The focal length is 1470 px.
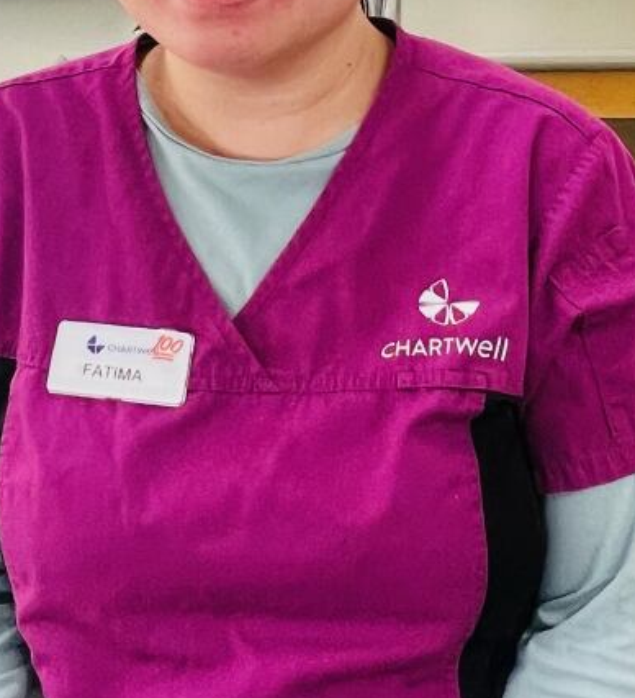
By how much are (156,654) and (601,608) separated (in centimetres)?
29

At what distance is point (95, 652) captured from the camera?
0.99m

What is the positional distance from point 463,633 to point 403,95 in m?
0.36

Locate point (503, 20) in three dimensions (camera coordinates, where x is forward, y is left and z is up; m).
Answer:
(2.15, -0.27, 0.48)

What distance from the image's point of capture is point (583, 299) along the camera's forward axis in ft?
3.15

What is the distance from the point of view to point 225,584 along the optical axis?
948 millimetres

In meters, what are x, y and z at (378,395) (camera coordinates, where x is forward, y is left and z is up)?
(0.95, -0.04, -0.03)

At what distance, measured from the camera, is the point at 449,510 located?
3.10 feet

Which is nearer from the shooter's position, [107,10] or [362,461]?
[362,461]

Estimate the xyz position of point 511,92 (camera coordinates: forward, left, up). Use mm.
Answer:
(1017, -136, 179)

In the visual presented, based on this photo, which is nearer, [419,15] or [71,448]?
[71,448]

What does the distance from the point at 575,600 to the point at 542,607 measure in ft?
0.11

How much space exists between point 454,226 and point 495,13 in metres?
1.28

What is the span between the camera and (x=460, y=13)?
219 cm

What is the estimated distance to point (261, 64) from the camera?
1.00 m

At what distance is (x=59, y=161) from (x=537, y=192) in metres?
0.33

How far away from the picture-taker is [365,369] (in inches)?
37.8

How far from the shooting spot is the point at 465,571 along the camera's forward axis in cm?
96

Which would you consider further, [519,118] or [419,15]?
[419,15]

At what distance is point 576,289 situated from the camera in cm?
96

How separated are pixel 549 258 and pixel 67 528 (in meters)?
0.36
